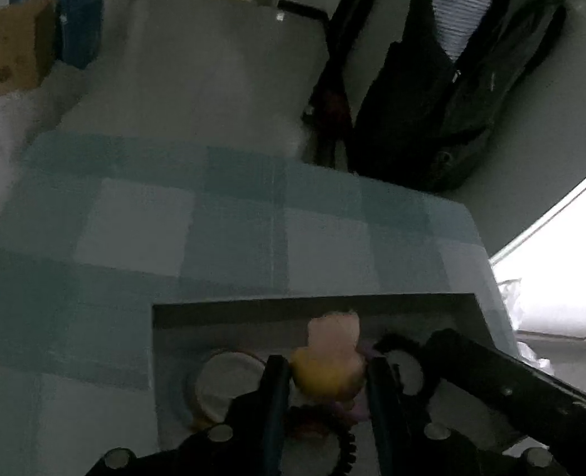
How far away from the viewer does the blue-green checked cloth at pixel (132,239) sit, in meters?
0.205 m.

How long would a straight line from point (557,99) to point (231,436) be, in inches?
20.5 in.

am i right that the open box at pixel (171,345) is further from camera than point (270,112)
Nope.

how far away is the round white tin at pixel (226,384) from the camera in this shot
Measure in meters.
0.157 m.

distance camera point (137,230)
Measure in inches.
8.3 in.

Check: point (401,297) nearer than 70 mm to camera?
Nope.

